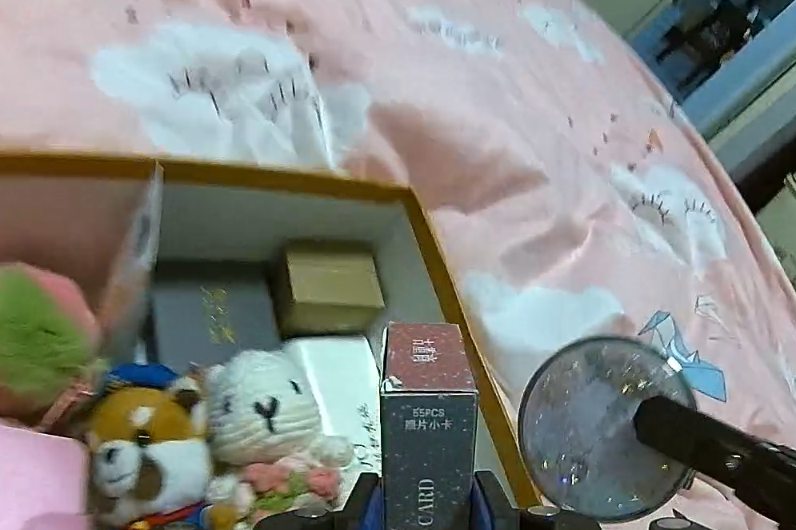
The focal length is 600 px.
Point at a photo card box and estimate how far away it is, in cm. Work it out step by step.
Position in the image: (428, 484)
Endpoints: (382, 484), (471, 484)
Size in pixels = 471 − 382 = 89 px
Physical size ≈ 1.9 cm
Depth = focal length × physical size / size in pixels = 600 × 1.9 / 89 = 12.8 cm
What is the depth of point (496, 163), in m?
0.469
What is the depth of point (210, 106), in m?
0.409
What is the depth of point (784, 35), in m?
2.610
